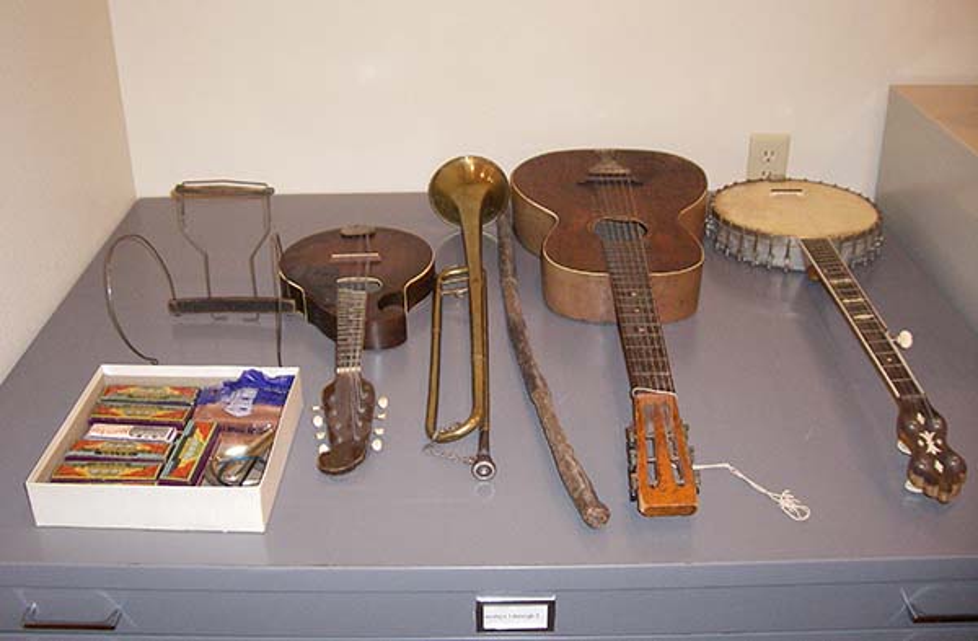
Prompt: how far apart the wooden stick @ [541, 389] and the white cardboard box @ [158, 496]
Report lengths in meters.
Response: 0.54 metres

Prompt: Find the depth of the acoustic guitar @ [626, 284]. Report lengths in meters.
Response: 2.34 metres

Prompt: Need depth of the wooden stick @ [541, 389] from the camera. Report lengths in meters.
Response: 2.23 metres

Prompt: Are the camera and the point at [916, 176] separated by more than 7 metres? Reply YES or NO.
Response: NO

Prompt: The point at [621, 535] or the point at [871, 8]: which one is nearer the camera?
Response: The point at [621, 535]

